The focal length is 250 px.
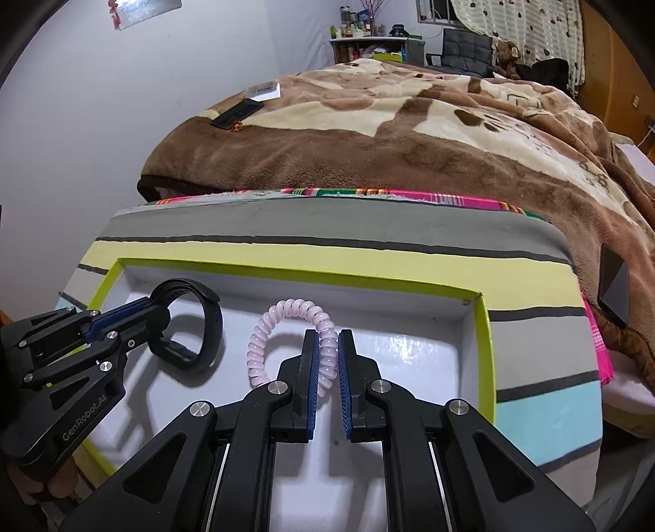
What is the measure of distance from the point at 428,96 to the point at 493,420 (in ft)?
2.550

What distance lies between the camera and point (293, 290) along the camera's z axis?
0.464 ft

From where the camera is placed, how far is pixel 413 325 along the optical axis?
13.5cm

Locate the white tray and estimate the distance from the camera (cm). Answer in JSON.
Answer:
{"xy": [430, 356], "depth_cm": 12.5}

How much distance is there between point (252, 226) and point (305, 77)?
2.956 feet

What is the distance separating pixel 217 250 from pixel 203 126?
0.592 metres

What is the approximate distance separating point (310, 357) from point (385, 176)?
31.7 cm

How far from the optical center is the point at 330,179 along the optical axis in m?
0.341

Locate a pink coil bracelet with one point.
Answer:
[286,327]

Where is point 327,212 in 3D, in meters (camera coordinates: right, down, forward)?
(0.001, -0.051, 0.200)

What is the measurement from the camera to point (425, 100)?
50.7 cm

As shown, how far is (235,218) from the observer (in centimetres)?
21.6

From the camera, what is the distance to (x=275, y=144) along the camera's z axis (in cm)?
43.7

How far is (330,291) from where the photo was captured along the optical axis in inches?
5.31

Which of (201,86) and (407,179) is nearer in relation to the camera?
(407,179)

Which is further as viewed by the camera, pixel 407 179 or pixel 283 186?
pixel 283 186

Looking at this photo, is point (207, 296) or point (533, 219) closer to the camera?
point (207, 296)

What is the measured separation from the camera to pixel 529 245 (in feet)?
0.512

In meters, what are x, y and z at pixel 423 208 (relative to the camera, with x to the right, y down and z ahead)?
(0.081, -0.055, 0.192)
